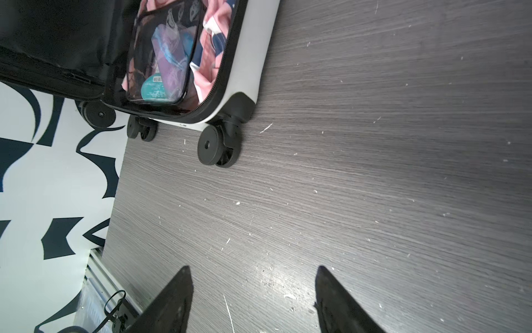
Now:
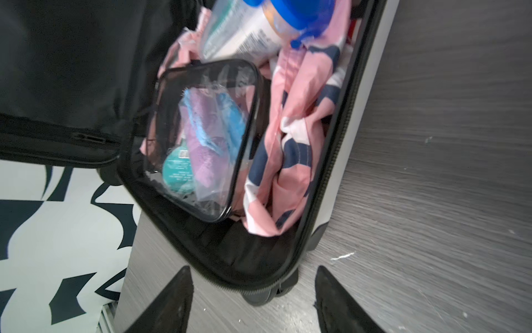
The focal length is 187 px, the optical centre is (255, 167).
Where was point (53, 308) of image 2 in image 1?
[45, 244]
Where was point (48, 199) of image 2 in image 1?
[37, 142]
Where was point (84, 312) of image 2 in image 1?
[73, 253]
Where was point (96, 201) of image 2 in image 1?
[81, 150]
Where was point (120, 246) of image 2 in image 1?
[104, 196]
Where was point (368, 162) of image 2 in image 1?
[280, 67]
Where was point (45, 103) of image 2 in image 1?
[39, 44]
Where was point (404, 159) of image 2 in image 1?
[298, 60]
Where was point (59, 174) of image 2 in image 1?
[47, 121]
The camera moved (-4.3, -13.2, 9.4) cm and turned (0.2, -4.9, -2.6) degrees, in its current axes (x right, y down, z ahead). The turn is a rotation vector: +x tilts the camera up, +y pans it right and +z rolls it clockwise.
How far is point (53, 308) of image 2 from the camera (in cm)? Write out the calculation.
Match in image 1: (45, 244)
Lens distortion: small, but non-square pixels can throw off triangulation
Depth by eye: about 41.0 cm
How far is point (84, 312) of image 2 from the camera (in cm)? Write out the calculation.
Match in image 1: (73, 253)
Lens distortion: small, but non-square pixels can throw off triangulation
Depth by eye: about 45.5 cm
